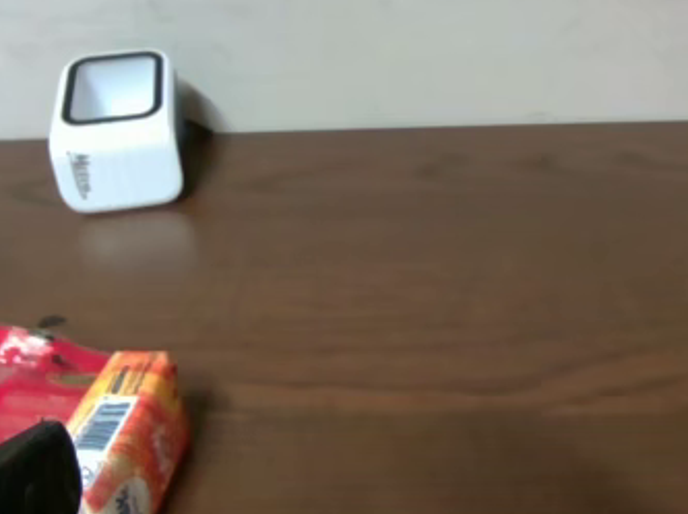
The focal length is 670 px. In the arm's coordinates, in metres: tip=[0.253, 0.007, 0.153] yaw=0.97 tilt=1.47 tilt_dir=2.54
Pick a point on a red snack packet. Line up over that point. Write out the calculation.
Red snack packet: at (7, 382)
Spot straight below the gripper: below the picture
Gap right in the picture ≈ -0.184 m
Gap up in the picture ≈ 0.159 m
Picture right, in the arm's axes = (cos(yaw), sin(yaw)) = (cos(0.97), sin(0.97)) = (0.565, 0.825)
Picture up, in the arm's axes = (-sin(yaw), cos(yaw)) = (-0.825, 0.565)
Move = gap right · picture right + gap up · picture up = -0.184 · (0.565, 0.825) + 0.159 · (-0.825, 0.565) = (-0.235, -0.062) m
New position = tip + move = (0.253, 0.007) + (-0.235, -0.062) = (0.018, -0.055) m
Distance to move = √((-0.235)² + (-0.062)²) = 0.243 m
Lined up already (within 0.02 m)? 0.243 ≥ 0.02, so no
